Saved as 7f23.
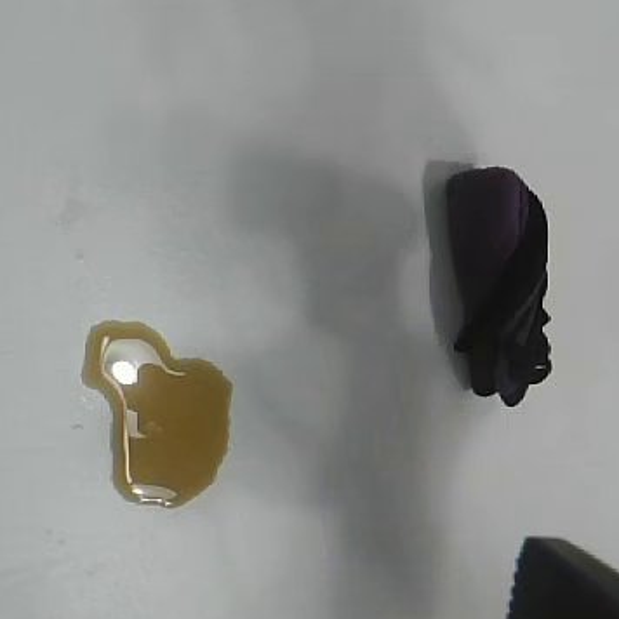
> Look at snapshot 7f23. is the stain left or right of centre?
left
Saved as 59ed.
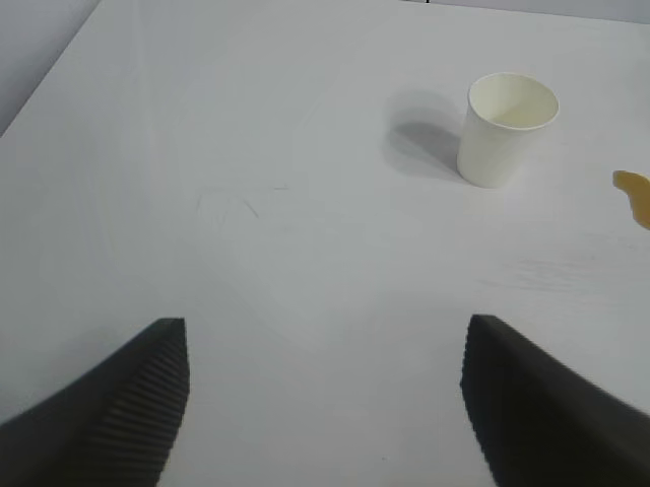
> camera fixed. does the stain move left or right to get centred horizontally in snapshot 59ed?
left
